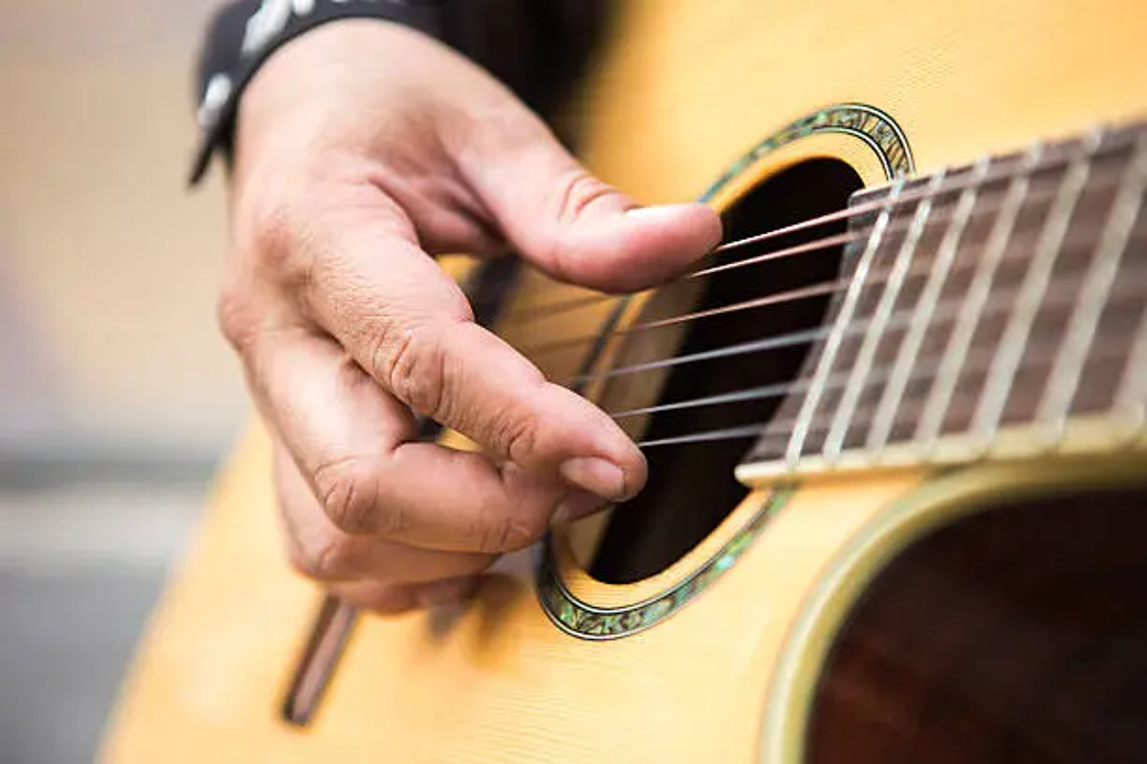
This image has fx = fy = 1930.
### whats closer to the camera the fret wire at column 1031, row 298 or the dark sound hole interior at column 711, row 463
fret wire

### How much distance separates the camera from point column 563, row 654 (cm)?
38.5

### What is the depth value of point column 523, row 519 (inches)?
15.4

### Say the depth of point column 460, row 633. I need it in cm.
42.0

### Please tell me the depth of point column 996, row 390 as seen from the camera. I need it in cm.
30.5

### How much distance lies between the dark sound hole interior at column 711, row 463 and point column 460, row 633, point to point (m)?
0.066

